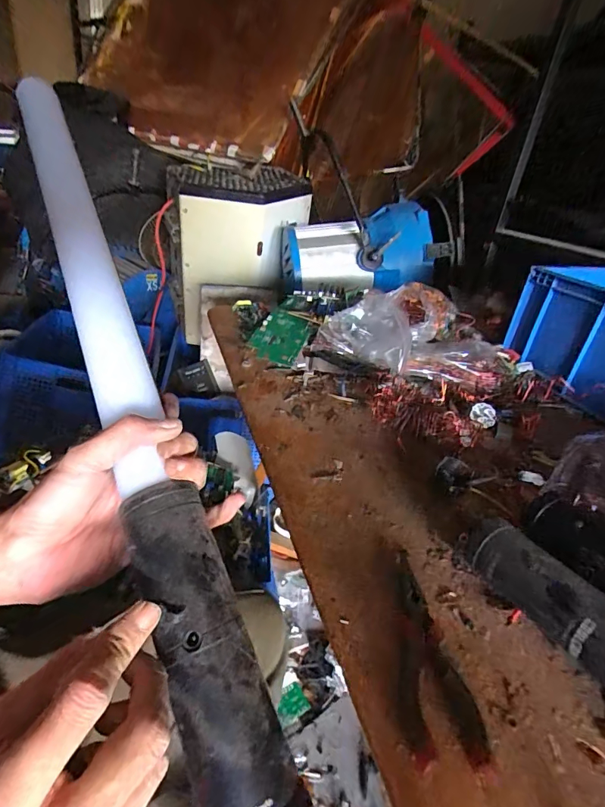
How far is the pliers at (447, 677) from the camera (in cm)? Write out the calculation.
Edges: (397, 559), (492, 760)
True size across the line of sight ≈ 17.2 cm
Size in the image = √((492 - 397)² + (760 - 559)²) = 222 px
Focal length ≈ 420 px
Depth = focal length × true size / size in the image = 420 × 17.2 / 222 = 32.5 cm
